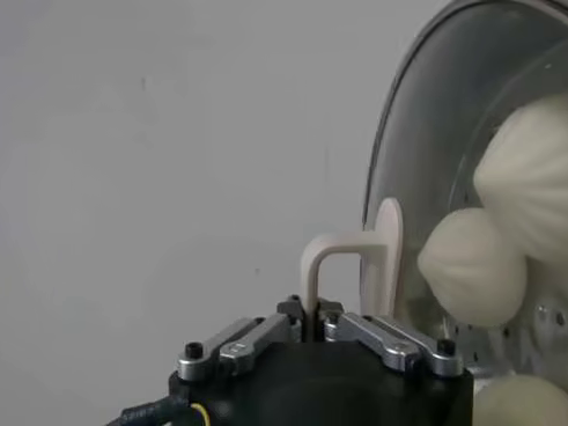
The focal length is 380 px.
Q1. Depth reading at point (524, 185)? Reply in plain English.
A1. From where the picture was taken, point (524, 185) is about 16.3 centimetres away.

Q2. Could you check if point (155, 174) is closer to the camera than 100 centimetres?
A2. Yes.

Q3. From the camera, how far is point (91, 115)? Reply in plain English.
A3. The estimated depth of point (91, 115) from the camera is 45.8 centimetres.

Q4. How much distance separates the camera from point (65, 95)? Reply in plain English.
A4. Along the camera's viewing axis, point (65, 95) is 45.5 centimetres out.

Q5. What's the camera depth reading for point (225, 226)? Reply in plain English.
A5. By my estimate, point (225, 226) is 48.0 centimetres from the camera.

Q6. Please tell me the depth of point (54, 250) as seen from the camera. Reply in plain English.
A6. The camera is separated from point (54, 250) by 49.0 centimetres.

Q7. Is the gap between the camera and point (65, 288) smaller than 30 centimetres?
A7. No.

